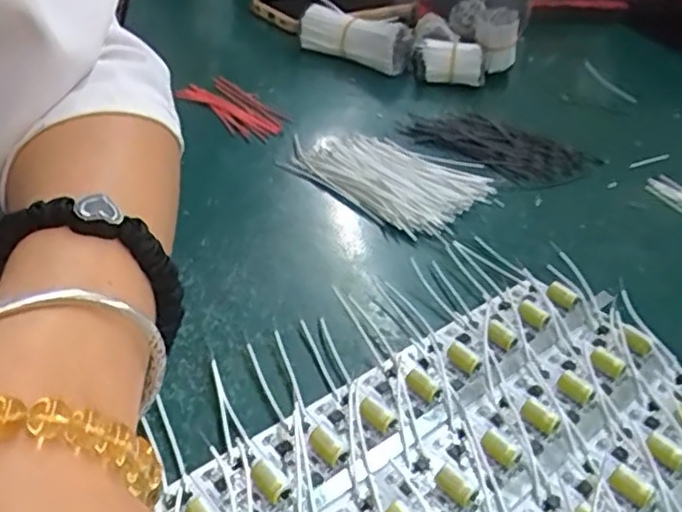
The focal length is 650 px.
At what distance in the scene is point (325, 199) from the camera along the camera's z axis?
364 mm

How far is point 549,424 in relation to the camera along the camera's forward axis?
22.7cm

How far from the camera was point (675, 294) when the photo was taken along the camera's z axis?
328mm

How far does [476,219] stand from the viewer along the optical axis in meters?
0.355

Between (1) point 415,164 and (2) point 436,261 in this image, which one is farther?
(1) point 415,164

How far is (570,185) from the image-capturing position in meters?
0.399

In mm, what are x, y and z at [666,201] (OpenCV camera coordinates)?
(196, -33, 394)

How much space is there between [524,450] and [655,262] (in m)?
0.156

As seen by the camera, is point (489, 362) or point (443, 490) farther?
point (489, 362)

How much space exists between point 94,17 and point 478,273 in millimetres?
197

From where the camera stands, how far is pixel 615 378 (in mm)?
251

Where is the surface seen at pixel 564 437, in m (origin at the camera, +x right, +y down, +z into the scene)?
(0.077, 0.063, 0.226)

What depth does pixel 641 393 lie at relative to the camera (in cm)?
25.1

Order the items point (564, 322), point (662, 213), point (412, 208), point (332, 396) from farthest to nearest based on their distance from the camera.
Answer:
point (662, 213) > point (412, 208) > point (564, 322) > point (332, 396)

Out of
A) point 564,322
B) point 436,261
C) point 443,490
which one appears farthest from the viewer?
point 436,261

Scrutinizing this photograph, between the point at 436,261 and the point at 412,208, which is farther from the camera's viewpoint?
the point at 412,208

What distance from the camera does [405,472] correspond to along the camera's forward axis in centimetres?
21.2

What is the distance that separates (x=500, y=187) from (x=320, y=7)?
0.294 metres

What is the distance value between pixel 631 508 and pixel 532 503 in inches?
1.22

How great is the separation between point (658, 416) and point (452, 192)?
172 millimetres

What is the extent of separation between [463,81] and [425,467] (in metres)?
0.389

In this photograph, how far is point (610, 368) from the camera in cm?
25.1

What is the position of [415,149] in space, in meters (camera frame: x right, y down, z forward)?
(0.049, -0.069, 0.427)
